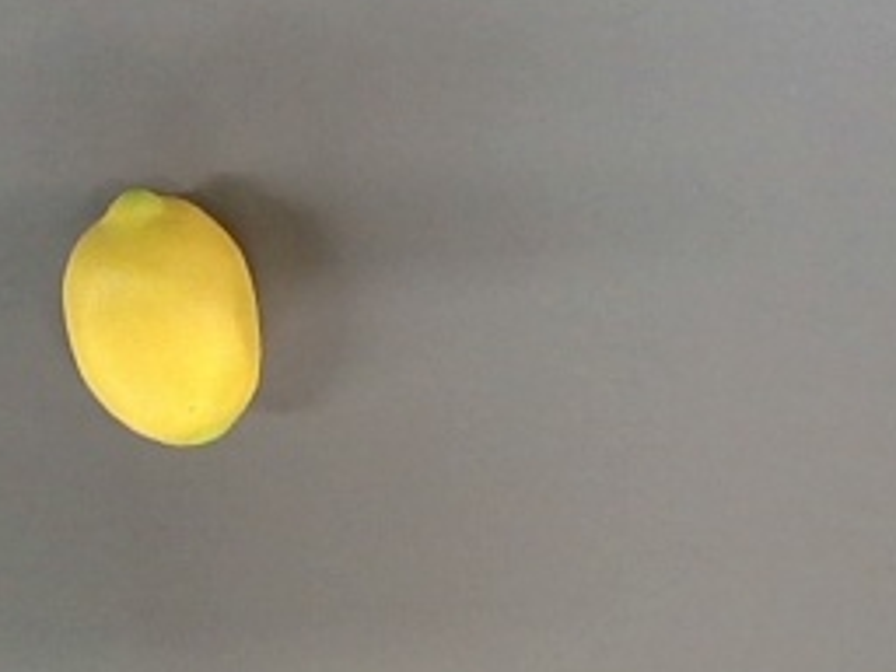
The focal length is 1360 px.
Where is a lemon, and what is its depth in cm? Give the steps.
Position in the image: (162, 320)
Edges: (161, 197), (161, 442)
Span in the image = 442 - 197 = 245 px
Physical span ~ 8.5 cm
Distance = focal length * physical span / span in the image = 1360 * 8.5 / 245 = 47.2 cm
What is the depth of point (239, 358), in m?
0.458
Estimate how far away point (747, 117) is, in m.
0.480
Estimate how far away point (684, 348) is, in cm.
50.7
